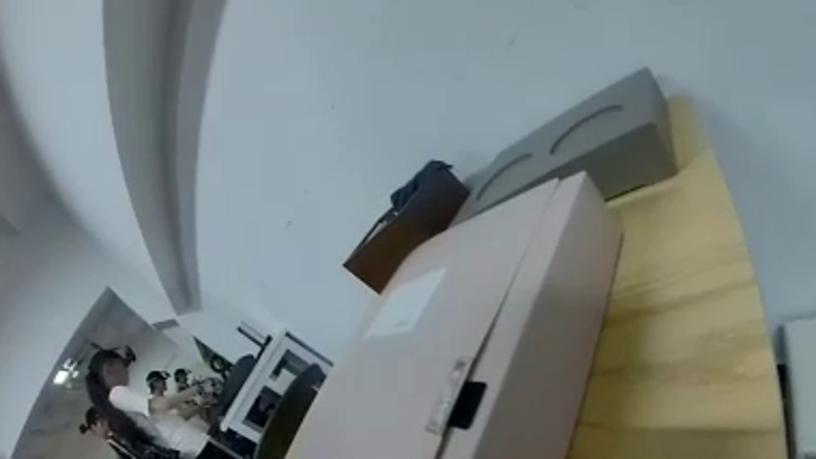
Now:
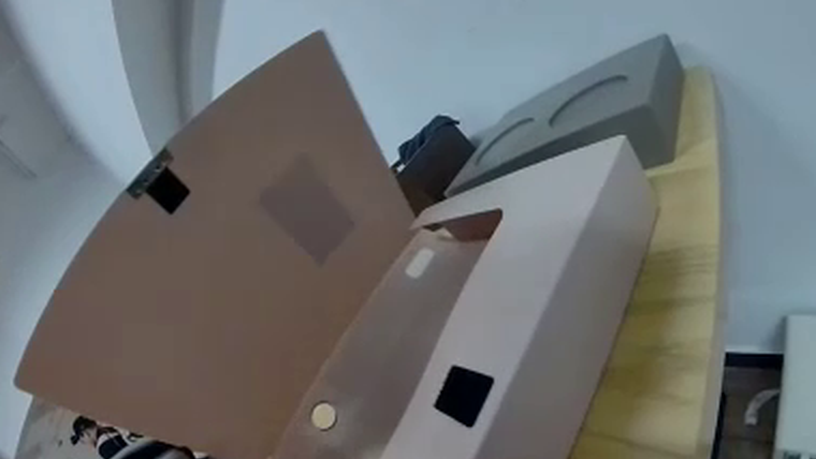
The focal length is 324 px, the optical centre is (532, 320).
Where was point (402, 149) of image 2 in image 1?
[395, 196]
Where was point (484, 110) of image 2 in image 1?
[478, 153]
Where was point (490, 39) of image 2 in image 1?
[481, 83]
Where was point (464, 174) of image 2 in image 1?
[464, 211]
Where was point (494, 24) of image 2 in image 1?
[485, 68]
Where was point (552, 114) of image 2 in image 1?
[551, 146]
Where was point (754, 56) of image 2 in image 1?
[729, 80]
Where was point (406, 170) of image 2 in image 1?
[403, 214]
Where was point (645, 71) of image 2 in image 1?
[639, 98]
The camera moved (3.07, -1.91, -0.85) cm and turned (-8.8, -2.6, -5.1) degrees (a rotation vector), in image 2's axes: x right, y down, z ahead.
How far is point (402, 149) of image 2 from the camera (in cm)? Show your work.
In image 1: (395, 196)
Lens distortion: too large to triangulate
Depth by eye ~ 45.8 cm
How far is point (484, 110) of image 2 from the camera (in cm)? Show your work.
In image 1: (478, 153)
Lens distortion: too large to triangulate
Depth by eye ~ 42.2 cm
